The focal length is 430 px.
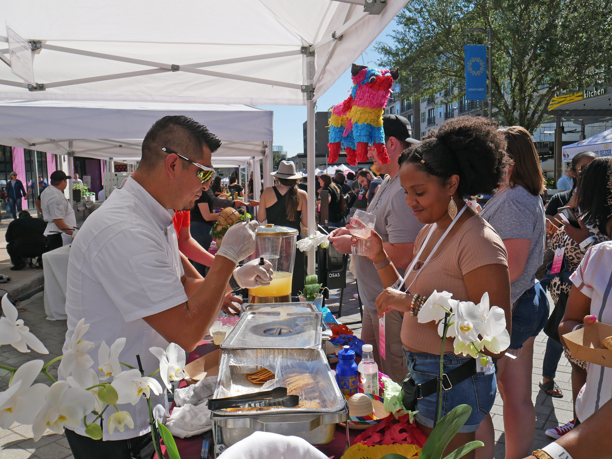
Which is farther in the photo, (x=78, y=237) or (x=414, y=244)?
(x=414, y=244)

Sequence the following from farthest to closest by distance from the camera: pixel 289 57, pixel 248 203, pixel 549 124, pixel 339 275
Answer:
pixel 549 124, pixel 248 203, pixel 339 275, pixel 289 57

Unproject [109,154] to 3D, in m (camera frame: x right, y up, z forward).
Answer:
(-4.24, 1.62, 9.39)

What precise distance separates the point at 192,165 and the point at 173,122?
0.20 metres

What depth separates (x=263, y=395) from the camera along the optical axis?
1299 mm

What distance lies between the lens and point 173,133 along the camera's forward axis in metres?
1.68

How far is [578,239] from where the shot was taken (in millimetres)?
3126

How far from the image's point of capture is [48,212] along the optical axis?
697cm

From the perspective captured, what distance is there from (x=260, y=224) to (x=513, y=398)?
2991 millimetres

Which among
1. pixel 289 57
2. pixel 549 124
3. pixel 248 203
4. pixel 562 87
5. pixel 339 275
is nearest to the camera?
pixel 289 57

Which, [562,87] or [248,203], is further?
[562,87]

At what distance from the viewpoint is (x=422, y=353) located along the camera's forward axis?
1.66 metres

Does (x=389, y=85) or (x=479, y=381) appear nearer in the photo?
(x=479, y=381)

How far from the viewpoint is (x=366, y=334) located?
2954 millimetres

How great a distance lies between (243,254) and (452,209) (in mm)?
884

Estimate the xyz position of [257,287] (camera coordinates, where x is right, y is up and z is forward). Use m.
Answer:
(-0.25, -0.30, 2.26)

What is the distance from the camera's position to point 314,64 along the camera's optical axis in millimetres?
3563

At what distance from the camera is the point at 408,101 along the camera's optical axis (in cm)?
2109

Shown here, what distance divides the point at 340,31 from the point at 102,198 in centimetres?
1374

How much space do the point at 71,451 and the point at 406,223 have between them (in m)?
2.79

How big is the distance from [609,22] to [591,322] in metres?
17.7

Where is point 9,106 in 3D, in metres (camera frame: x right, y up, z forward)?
(-2.69, 1.11, 3.95)

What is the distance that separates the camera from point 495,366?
5.93 ft
